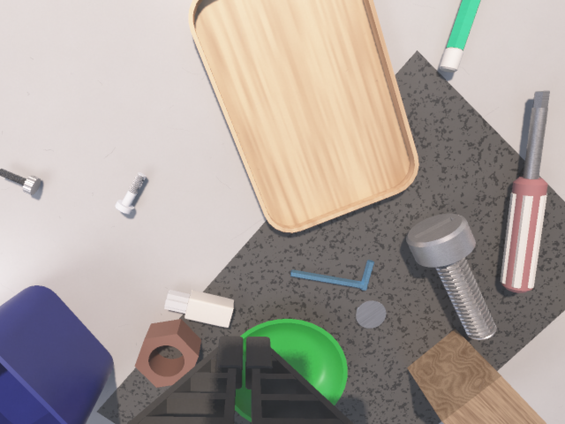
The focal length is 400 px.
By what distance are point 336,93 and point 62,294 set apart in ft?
0.758

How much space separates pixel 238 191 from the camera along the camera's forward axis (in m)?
0.263

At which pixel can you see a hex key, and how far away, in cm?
(338,280), 28.1 cm

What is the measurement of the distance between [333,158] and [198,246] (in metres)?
0.109

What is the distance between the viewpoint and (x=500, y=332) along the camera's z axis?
1.016ft

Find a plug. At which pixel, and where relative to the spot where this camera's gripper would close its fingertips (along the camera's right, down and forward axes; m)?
(201, 306), offset (-0.040, 0.011, 0.108)

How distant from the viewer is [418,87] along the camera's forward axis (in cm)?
25.8

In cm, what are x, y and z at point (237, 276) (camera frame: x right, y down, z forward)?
(-3.2, 4.5, 27.7)

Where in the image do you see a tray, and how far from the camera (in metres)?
(307, 103), 0.251 metres

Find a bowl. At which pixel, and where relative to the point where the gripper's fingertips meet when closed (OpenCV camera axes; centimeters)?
[302, 355], offset (2.9, 5.2, 13.7)

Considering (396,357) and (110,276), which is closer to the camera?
(110,276)

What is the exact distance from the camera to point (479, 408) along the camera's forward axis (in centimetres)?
25.7

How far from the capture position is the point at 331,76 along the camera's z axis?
0.814ft

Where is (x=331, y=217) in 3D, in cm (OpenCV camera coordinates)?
(3.2, 0.4, 26.2)

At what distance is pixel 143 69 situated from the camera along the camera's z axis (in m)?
0.239

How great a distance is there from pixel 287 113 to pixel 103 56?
118 millimetres

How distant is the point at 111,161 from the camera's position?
0.820ft

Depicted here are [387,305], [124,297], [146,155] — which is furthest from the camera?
[387,305]

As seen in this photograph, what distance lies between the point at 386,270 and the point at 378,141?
0.302 feet

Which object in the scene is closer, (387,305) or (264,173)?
(264,173)

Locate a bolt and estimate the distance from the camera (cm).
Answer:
[131, 195], 24.8 cm

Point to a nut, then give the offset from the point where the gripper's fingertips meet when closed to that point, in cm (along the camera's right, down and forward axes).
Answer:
(161, 365), offset (-7.1, 5.6, 12.2)

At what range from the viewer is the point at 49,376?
8.75 inches
